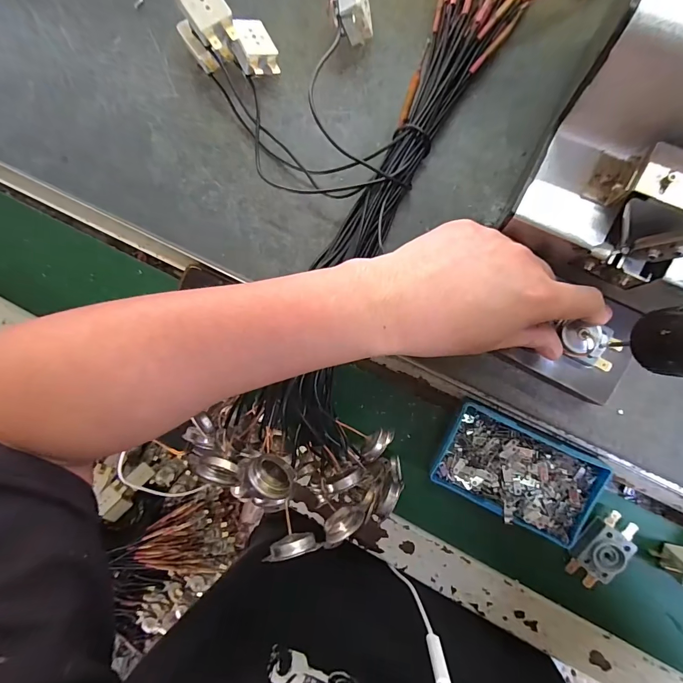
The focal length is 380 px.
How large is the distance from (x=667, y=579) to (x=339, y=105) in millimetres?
466

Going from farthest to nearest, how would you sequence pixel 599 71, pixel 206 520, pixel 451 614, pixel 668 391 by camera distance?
pixel 206 520 → pixel 451 614 → pixel 668 391 → pixel 599 71

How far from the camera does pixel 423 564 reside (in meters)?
0.33

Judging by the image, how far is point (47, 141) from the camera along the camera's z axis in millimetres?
372

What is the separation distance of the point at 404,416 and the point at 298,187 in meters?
0.22

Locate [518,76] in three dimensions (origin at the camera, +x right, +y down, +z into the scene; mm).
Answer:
(137, -206, 299)

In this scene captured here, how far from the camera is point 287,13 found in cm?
33.3

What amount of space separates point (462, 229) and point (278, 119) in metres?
0.20

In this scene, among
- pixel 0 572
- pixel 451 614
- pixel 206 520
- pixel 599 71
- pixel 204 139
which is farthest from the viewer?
pixel 206 520

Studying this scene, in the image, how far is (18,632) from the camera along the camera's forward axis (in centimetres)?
14.8

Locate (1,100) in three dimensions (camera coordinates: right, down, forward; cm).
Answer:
(-34.0, -24.1, 38.5)

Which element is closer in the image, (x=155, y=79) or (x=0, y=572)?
(x=0, y=572)

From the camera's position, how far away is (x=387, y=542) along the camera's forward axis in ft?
1.09

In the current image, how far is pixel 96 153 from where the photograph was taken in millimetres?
357

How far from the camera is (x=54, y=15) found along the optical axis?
37.6cm

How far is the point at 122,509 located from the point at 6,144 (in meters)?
0.51

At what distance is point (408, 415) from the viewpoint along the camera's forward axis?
336 mm

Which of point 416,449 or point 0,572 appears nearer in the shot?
point 0,572

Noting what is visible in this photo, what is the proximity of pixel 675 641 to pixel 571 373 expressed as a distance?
0.23 metres

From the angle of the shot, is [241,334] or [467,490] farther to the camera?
[467,490]

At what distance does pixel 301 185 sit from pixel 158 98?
0.524 ft

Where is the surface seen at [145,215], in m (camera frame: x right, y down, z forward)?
(-0.181, -0.117, 0.356)

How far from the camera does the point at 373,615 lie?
315 mm
